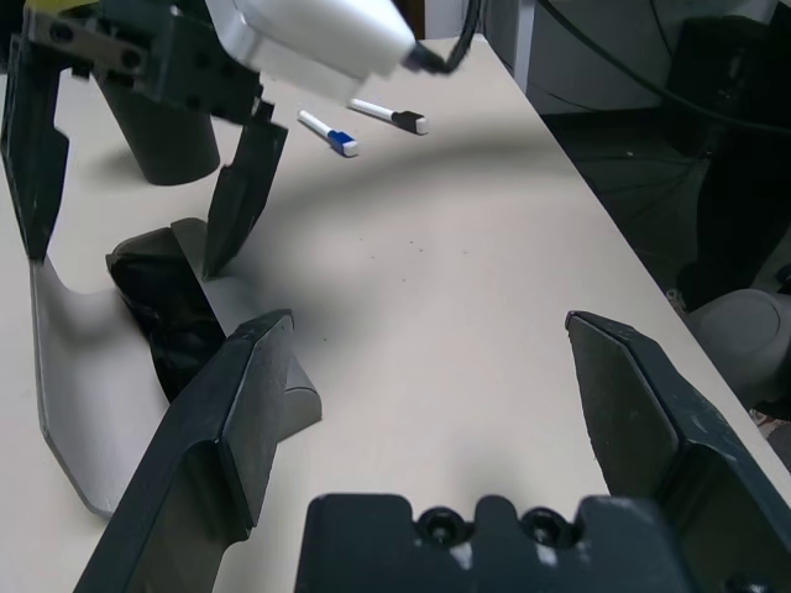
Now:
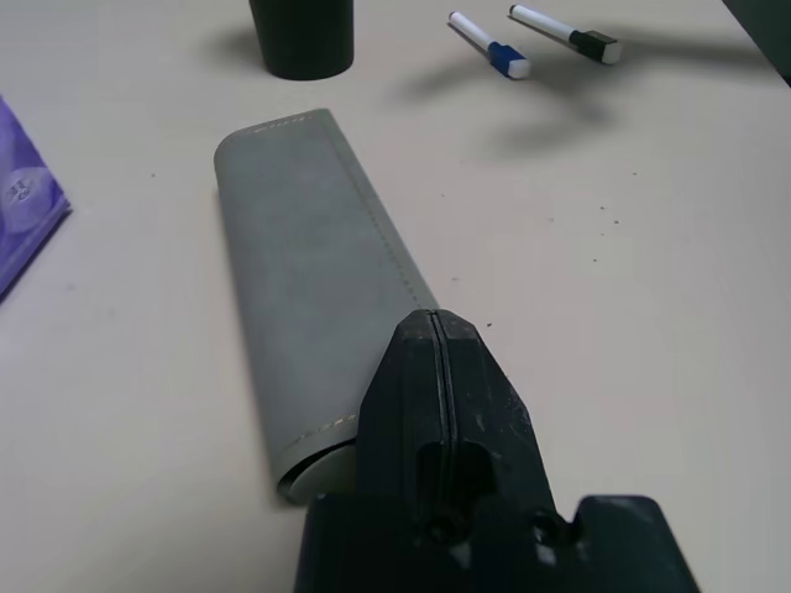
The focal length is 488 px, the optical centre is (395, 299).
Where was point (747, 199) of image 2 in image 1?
[512, 216]
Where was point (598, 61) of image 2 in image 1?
[414, 132]
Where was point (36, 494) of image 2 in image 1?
out of view
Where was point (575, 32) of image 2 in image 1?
[394, 113]
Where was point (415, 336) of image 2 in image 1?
[237, 338]
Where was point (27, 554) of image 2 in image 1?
out of view
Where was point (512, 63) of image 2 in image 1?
[345, 145]
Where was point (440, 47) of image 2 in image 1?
[292, 138]
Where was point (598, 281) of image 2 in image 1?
[405, 292]
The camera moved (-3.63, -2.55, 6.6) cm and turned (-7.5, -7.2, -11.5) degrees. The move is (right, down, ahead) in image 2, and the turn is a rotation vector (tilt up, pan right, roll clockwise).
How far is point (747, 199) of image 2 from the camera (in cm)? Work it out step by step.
Match in image 1: (512, 216)
Lens distortion: small
Corrected for the turn = (512, 216) rotated by (7.5, 7.2, 11.5) degrees = (606, 177)
Parallax in x = 606 - 747 = -141 px
Pixels from centre = 606 - 395 = 211 px
Depth = (focal length * move right - pixels from centre * move ahead) / parallax = (488 * (-3.63) - 211 * 6.6) / (-141) = (-1771.44 - 1392.6) / (-141) = -3164.04 / (-141) = 22.4 cm
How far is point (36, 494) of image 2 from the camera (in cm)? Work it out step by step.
Match in image 1: out of view, so can't triangulate
Estimated depth ~ 13.4 cm
